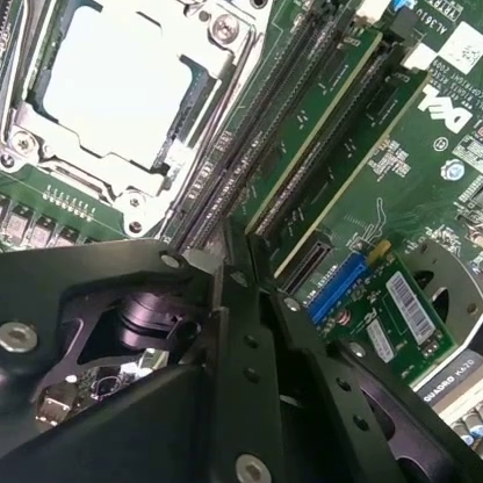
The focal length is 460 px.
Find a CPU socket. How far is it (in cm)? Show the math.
Pixel: (132, 83)
Endpoints: (35, 32), (218, 128)
Apparent size = √((218 - 35)² + (128 - 32)²) = 207 px
Physical size ≈ 6.9 cm
Distance = focal length × physical size / apparent size = 460 × 6.9 / 207 = 15.3 cm
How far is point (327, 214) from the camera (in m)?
0.184
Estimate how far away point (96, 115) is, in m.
0.162
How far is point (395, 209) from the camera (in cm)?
18.1
